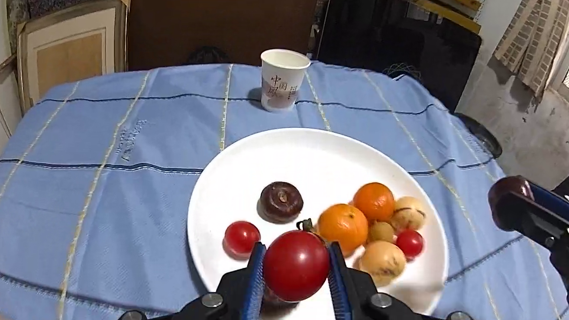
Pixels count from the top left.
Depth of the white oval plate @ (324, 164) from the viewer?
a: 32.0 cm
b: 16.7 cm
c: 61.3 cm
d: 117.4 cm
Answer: a
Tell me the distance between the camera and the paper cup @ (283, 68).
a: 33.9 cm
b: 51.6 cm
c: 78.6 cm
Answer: a
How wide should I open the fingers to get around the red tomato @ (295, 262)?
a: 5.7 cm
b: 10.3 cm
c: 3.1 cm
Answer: c
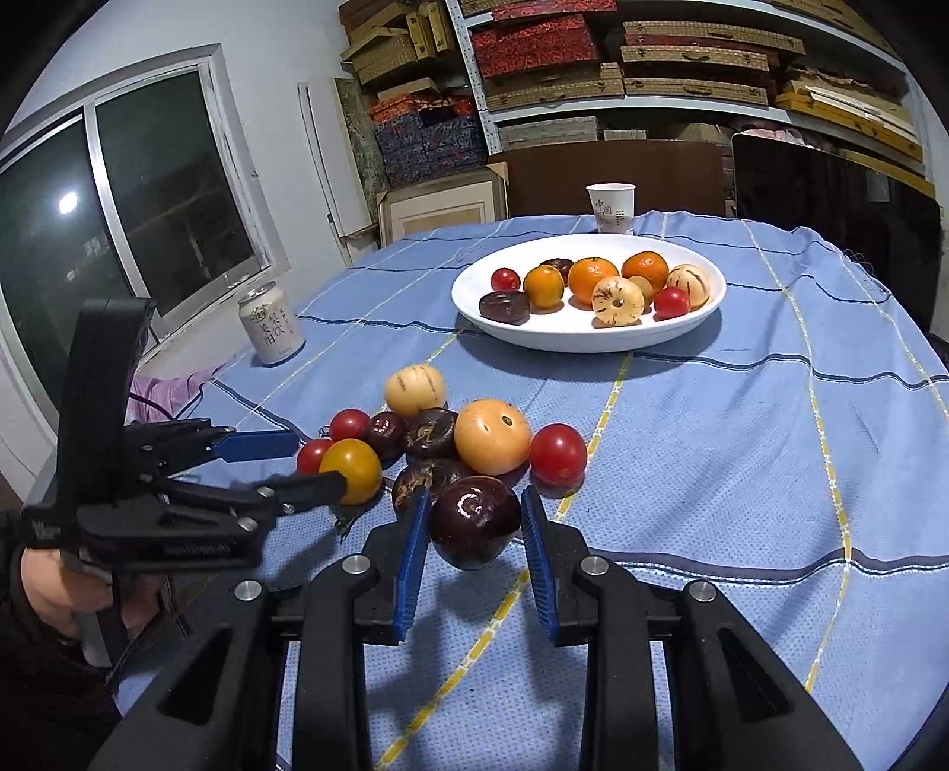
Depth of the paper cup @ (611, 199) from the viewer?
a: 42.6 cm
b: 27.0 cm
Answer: a
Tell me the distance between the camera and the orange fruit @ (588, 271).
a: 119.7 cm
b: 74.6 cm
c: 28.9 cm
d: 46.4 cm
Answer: c
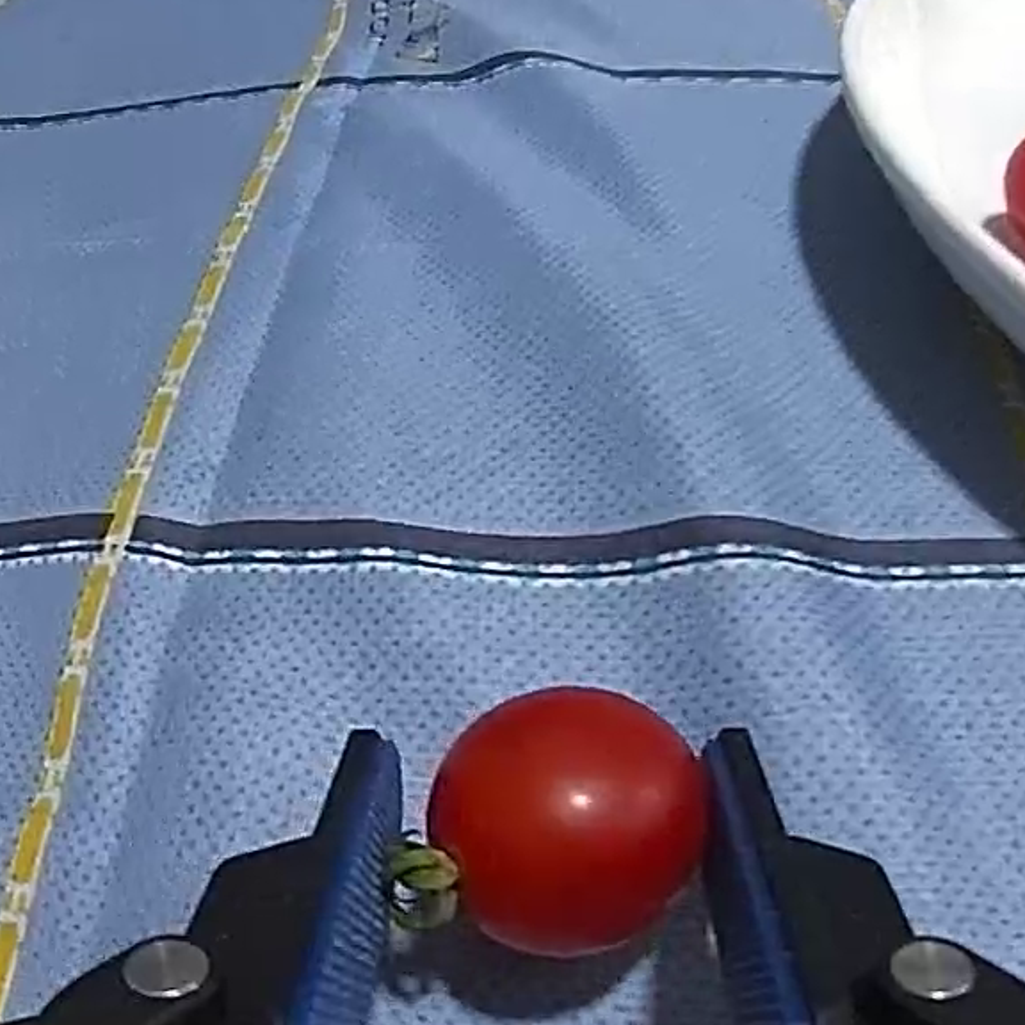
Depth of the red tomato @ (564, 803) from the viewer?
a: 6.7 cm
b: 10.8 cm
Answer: b
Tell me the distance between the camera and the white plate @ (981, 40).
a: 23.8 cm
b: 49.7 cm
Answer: a
